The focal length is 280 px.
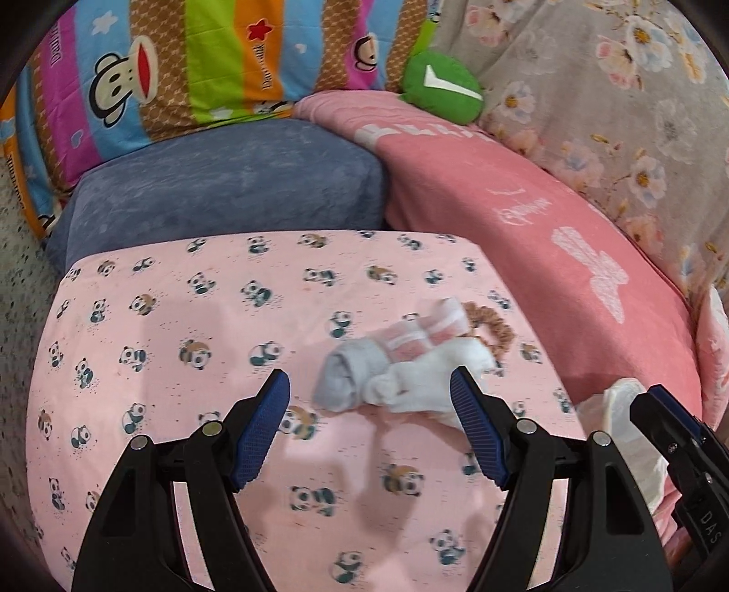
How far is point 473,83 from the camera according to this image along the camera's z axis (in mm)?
839

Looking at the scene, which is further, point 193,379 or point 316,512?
point 193,379

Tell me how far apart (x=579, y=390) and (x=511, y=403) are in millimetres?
276

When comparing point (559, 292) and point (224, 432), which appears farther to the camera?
point (559, 292)

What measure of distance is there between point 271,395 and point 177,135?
78.2 cm

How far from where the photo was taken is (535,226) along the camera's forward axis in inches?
17.71

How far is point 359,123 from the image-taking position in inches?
24.39

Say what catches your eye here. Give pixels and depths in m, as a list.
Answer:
- fuzzy blue velvety cushion (228, 182): 0.421 m

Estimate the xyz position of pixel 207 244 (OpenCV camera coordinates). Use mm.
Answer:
(-207, -69, 308)

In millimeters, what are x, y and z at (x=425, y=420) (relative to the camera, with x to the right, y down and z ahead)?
(49, 110, 234)

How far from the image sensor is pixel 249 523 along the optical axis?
0.473 feet

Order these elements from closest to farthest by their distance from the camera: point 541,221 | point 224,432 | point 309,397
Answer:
point 224,432, point 309,397, point 541,221

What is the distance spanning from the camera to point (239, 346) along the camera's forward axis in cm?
23.7

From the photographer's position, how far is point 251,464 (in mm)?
72

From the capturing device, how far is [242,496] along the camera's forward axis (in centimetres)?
15.7

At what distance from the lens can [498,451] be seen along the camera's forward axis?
68 mm

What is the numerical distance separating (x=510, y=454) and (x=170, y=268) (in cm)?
36.1

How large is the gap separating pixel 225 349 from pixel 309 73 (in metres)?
0.818
